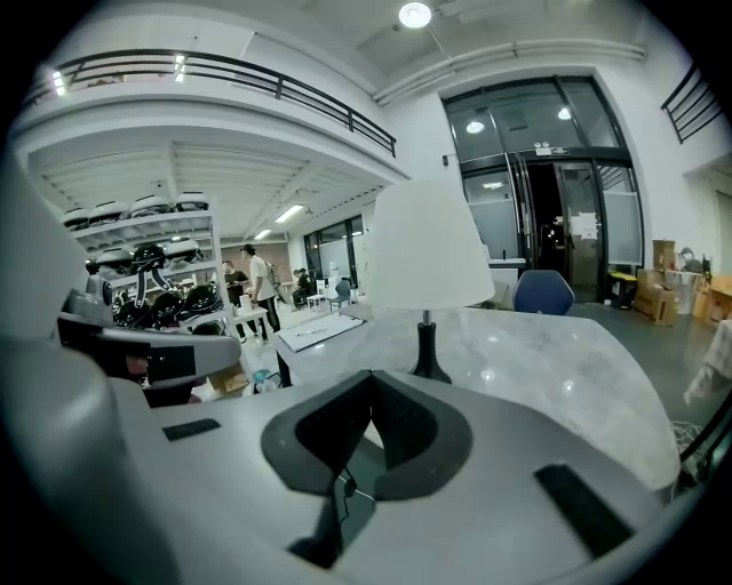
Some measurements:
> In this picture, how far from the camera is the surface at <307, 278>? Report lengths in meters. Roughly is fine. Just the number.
5.0
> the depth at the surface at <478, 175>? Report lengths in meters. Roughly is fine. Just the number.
2.5
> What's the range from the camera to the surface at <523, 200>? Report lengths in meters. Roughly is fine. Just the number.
2.1
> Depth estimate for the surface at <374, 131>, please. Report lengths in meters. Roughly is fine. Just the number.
2.6
